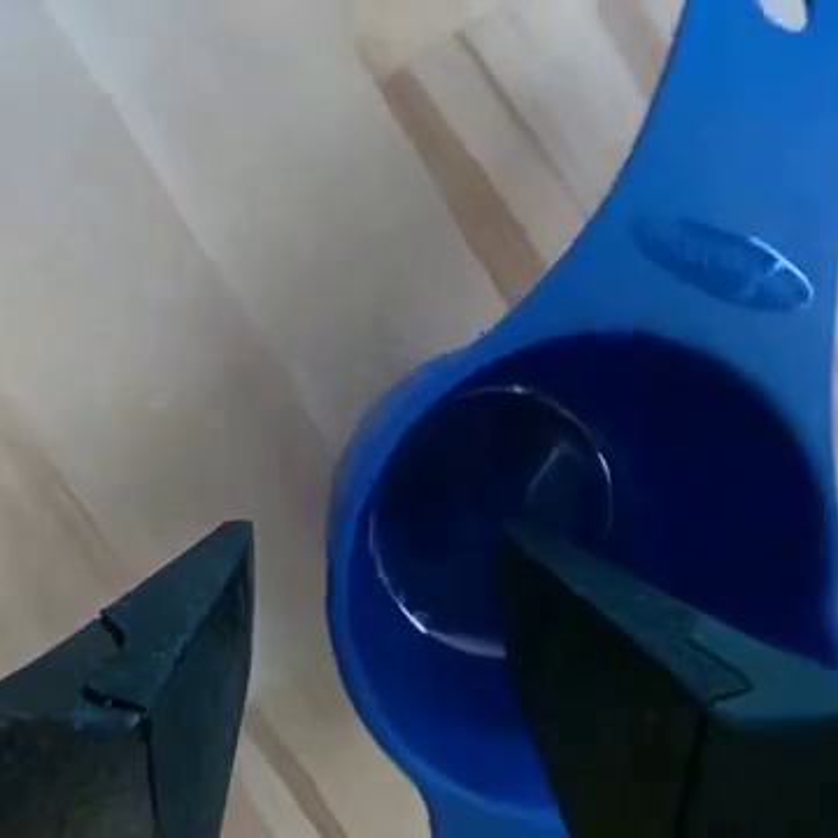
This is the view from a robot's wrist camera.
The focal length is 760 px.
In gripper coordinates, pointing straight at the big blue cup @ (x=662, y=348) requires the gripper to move up.
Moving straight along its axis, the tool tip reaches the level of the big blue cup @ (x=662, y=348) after 1 cm.
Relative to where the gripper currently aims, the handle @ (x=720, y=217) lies 5 cm right and 5 cm up.
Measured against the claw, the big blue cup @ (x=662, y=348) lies right.
